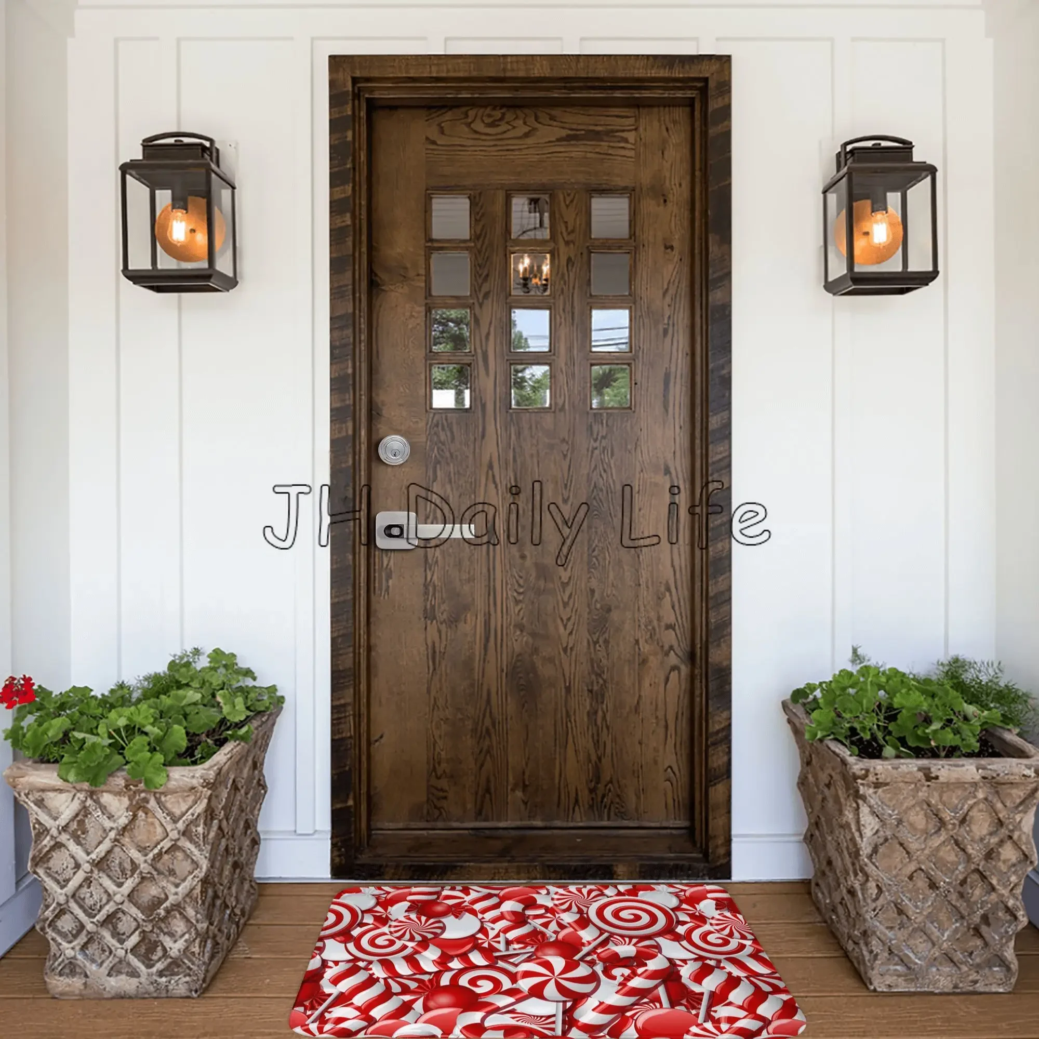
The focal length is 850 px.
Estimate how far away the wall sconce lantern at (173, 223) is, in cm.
200.2
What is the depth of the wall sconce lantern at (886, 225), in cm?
200.8
